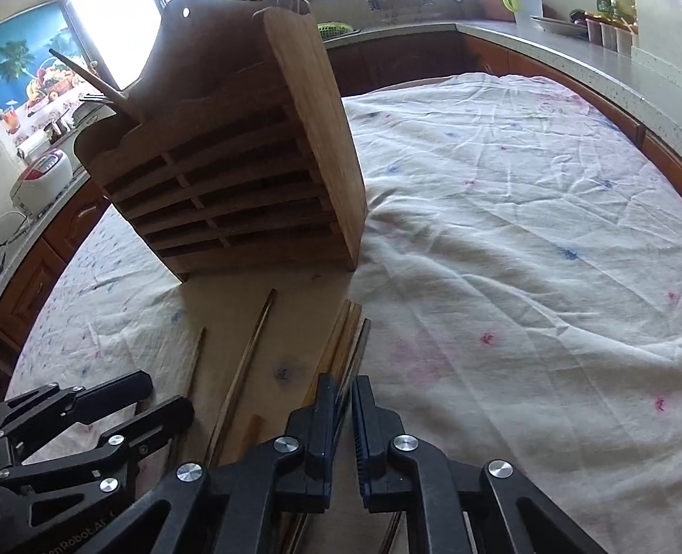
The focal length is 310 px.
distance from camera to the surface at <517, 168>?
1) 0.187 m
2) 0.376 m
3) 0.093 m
1
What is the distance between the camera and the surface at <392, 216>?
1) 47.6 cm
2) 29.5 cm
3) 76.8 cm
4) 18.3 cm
4
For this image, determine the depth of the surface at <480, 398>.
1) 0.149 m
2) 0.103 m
2
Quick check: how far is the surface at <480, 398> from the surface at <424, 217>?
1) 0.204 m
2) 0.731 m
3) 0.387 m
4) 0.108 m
4
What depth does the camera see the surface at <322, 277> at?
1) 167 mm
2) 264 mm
1
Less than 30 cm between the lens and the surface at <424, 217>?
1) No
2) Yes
2
